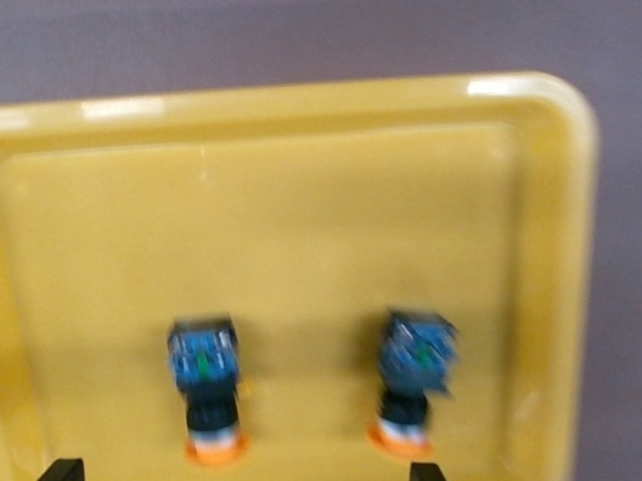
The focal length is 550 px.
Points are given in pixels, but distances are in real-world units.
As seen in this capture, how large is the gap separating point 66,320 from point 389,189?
7.80 inches

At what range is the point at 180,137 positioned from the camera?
29.1 centimetres

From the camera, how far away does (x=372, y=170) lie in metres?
0.311

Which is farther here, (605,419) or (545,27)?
(605,419)

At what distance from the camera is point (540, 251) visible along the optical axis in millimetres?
317

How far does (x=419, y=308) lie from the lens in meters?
0.330

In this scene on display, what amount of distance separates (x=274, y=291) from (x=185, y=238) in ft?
0.192

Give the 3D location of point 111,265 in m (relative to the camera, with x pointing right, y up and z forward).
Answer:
(-0.117, -0.014, 0.302)

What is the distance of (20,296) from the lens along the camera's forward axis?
29.8 centimetres

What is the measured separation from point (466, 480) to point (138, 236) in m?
0.254

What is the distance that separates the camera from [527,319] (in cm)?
33.0

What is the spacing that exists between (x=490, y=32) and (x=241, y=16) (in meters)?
0.132

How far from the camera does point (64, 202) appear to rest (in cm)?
29.2

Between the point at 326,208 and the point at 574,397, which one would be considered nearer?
the point at 326,208

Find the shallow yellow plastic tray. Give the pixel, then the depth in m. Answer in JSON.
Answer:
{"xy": [259, 316], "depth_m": 0.319}

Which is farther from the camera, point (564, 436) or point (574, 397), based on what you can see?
point (574, 397)

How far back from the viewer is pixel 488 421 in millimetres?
353

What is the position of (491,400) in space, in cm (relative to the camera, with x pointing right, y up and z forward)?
(10.8, -10.2, 35.0)
